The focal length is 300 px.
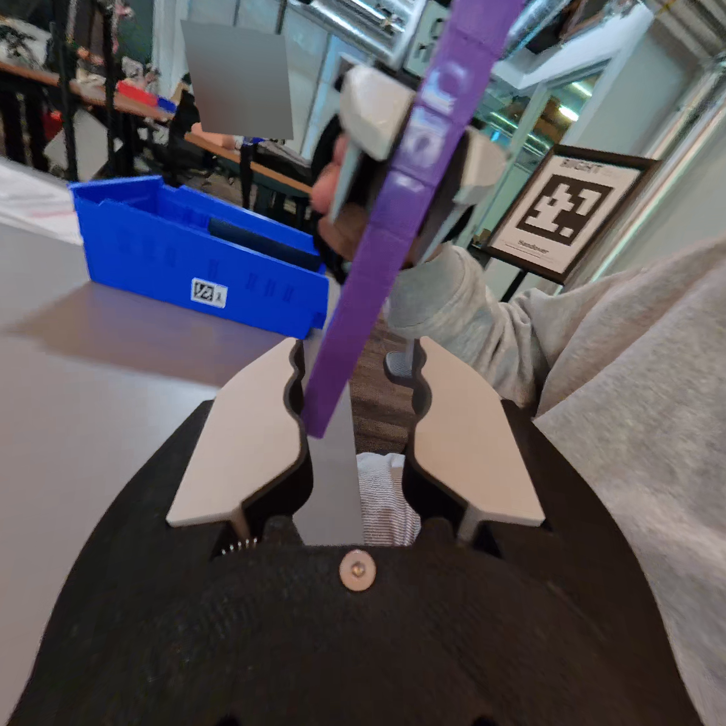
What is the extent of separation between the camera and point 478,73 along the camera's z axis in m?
0.095

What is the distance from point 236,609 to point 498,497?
0.052 metres

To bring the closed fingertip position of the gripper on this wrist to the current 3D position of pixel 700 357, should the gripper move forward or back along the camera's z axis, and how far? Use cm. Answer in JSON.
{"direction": "forward", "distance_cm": 6.9}

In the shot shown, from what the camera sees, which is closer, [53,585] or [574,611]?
[574,611]

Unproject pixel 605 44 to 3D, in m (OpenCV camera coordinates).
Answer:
(1.913, -2.509, 2.399)

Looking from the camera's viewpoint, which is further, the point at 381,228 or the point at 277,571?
the point at 381,228

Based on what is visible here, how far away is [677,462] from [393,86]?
0.933ft

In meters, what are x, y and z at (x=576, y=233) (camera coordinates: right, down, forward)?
(0.512, -0.310, 0.730)

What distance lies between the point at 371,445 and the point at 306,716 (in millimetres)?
1356

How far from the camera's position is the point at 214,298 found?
39.1cm

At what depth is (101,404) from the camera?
24.2 cm

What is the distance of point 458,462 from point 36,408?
297 mm

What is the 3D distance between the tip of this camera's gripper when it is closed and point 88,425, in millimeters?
223

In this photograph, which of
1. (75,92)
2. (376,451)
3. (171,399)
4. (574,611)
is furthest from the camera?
(75,92)

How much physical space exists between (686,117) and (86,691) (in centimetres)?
359.0

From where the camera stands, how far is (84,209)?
0.315 meters

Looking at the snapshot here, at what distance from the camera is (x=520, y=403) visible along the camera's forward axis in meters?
0.396

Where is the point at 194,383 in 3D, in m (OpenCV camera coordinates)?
(-0.164, 0.020, 0.297)

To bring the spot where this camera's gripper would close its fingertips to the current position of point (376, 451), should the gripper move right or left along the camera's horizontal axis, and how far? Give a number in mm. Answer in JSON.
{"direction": "right", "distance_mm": 58}

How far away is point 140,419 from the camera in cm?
24.4

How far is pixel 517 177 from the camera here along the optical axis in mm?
3850

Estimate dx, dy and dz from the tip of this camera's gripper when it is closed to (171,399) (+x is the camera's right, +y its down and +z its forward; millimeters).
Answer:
(-169, 42, 126)

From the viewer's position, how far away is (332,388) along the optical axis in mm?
156

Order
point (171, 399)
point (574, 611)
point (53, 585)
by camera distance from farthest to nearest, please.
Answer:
point (171, 399), point (53, 585), point (574, 611)

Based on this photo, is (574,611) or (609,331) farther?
(609,331)

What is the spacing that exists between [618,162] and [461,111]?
90.3cm

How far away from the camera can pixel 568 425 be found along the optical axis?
288 millimetres
